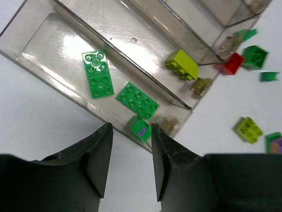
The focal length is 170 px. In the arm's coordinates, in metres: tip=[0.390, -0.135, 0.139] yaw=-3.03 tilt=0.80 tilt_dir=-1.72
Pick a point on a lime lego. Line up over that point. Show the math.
Lime lego: pixel (181, 65)
Spot straight below the gripper: (114, 109)
Error right in the image ≈ 0.094 m
Error up in the image ≈ 0.066 m
Image right, in the arm's axes = (cos(yaw), sin(yaw)) = (cos(-3.03), sin(-3.03)) = (-0.994, -0.111)
Image up, in the arm's axes = (-sin(yaw), cos(yaw)) = (0.111, -0.994)
Move = error right · image right + error up · image up = 0.094 · (-0.994, -0.111) + 0.066 · (0.111, -0.994) = (-0.086, -0.076) m
New position = tip + move = (0.390, -0.135) + (-0.086, -0.076) = (0.304, -0.211) m
Distance to move = √((-0.086)² + (-0.076)²) = 0.115 m
Lined up already (within 0.02 m)? 0.115 ≥ 0.02, so no
